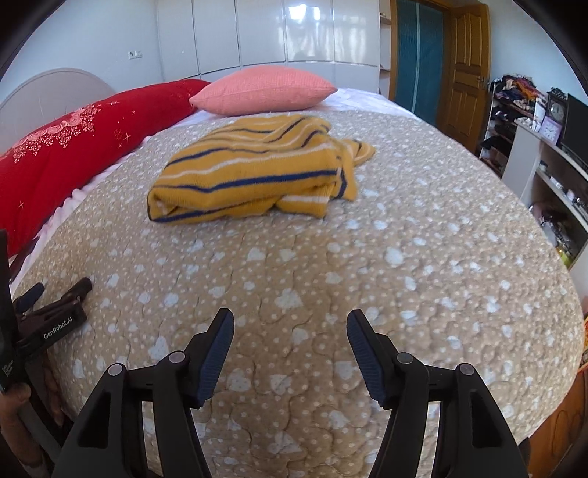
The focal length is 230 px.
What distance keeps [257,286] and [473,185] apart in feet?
1.138

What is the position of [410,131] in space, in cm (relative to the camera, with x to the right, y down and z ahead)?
(28.2, -28.8, 42.4)

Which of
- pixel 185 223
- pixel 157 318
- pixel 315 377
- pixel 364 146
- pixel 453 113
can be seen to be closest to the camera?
pixel 315 377

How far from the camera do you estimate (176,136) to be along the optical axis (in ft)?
1.503

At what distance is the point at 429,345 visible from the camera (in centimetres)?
11.9

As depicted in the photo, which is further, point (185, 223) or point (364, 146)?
point (364, 146)

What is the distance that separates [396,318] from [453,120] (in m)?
3.026

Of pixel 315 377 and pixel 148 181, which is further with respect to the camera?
pixel 148 181

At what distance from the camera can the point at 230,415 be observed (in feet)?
0.334

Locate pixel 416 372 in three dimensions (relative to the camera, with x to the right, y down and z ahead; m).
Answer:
(0.044, 0.042, 0.063)

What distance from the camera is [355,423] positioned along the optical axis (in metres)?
0.095

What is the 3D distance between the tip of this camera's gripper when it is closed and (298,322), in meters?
0.012

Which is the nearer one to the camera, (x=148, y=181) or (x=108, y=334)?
(x=108, y=334)

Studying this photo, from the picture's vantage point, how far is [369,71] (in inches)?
56.62

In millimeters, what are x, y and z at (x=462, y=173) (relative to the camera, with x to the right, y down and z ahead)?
(286, -134, 281)

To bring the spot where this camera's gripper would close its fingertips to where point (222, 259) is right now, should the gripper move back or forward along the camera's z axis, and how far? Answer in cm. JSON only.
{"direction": "forward", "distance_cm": 4.7}

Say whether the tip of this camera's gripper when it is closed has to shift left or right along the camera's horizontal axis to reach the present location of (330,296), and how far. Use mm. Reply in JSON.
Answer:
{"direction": "right", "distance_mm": 26}

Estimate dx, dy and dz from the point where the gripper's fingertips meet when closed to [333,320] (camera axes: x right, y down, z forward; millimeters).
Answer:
(26, 6, 9)

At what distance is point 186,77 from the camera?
60.08 inches

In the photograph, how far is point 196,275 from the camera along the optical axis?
166mm

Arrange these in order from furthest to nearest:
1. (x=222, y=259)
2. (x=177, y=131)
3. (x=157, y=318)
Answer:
(x=177, y=131), (x=222, y=259), (x=157, y=318)

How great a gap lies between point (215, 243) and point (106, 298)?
120 millimetres

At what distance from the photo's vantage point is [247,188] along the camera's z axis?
6.86 inches

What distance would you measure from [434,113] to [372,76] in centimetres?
147.7

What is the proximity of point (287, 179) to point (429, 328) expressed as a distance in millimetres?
149

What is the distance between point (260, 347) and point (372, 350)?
0.239 feet

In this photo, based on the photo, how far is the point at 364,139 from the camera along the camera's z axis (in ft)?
1.228
